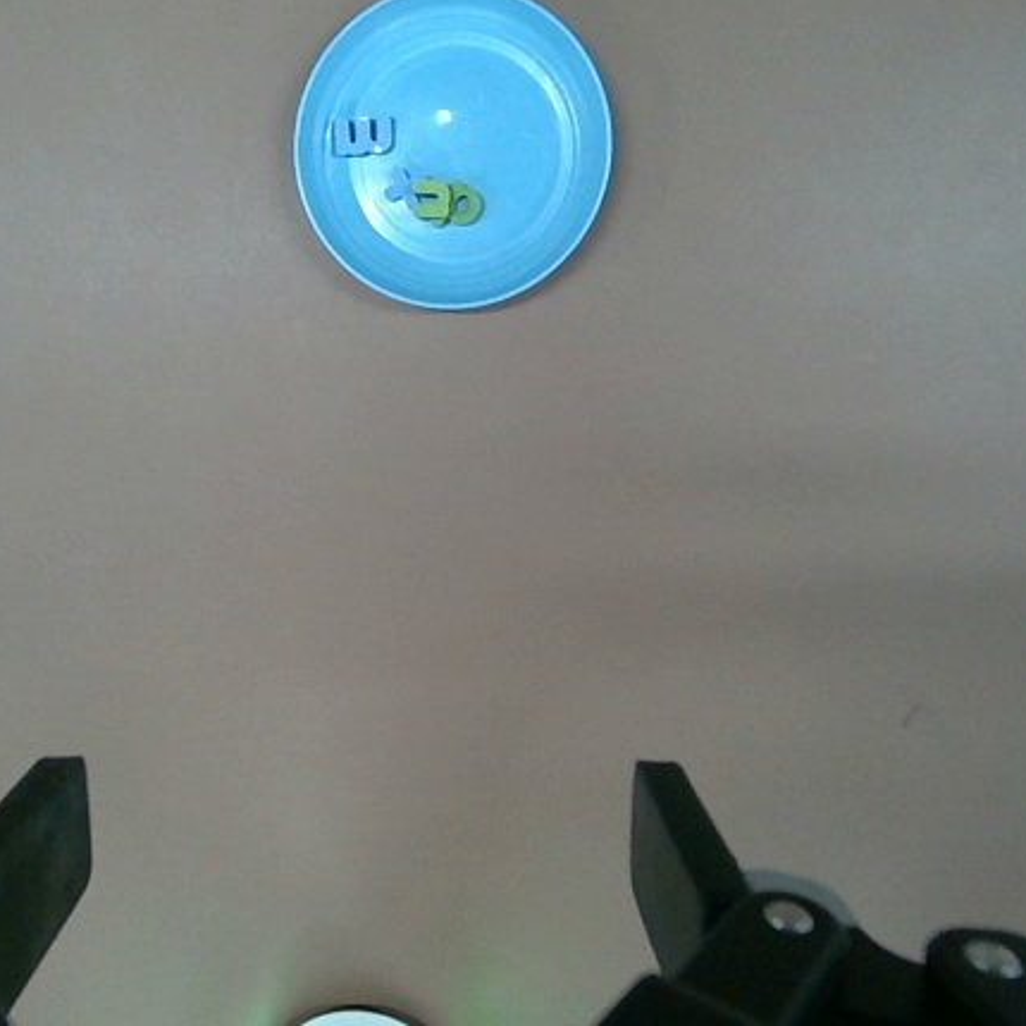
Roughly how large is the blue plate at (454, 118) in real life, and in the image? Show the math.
Real span ~ 19.8 cm
Opposite edges: (338, 260), (566, 32)
Apparent span = sqrt((566 - 338)**2 + (260 - 32)**2) = 322 px
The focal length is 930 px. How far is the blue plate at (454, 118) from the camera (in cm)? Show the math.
Distance = focal length * real span / apparent span = 930 * 19.8 / 322 = 57.2 cm
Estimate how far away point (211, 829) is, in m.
0.682
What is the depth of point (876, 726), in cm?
63.6
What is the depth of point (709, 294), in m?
0.603
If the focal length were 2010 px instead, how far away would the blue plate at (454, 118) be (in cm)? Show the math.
Distance = focal length * real span / apparent span = 2010 * 19.8 / 322 = 123.6 cm
